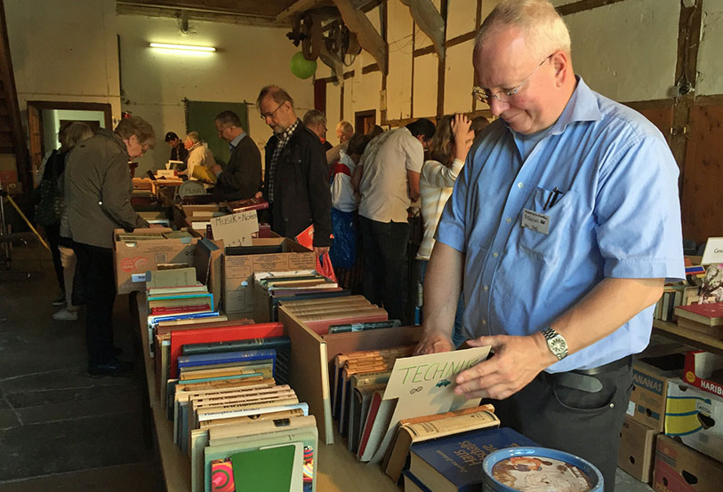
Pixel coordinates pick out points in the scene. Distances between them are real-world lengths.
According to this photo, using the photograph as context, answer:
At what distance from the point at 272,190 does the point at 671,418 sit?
2.54 metres

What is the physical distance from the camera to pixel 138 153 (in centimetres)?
388

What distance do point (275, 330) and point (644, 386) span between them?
6.63 ft

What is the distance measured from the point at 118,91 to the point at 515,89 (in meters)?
10.3

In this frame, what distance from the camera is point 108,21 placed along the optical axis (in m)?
9.95

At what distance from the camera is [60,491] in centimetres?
258

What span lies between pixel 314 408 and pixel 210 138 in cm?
1085

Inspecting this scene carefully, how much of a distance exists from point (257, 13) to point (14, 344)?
8746 millimetres

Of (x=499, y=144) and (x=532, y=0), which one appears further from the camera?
(x=499, y=144)

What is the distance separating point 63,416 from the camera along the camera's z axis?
3.28 meters

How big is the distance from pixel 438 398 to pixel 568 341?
29 cm

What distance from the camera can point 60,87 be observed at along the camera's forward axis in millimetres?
9764

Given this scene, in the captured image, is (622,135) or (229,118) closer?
(622,135)

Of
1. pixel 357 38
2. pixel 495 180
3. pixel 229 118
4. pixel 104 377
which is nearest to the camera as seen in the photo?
pixel 495 180

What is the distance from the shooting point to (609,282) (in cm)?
116

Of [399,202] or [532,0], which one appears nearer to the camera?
[532,0]

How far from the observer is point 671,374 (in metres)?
2.74

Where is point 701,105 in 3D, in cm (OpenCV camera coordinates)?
(231, -96, 394)

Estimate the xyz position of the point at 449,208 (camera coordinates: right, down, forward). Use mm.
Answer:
(239, -103, 1568)

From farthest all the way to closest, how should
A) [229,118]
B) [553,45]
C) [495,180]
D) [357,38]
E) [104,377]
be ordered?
[357,38] > [229,118] > [104,377] > [495,180] > [553,45]

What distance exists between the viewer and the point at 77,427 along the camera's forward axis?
316 cm

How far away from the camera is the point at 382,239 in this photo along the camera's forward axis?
4.38m

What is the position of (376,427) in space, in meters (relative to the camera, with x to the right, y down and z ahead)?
(0.03, 0.40, 1.26)
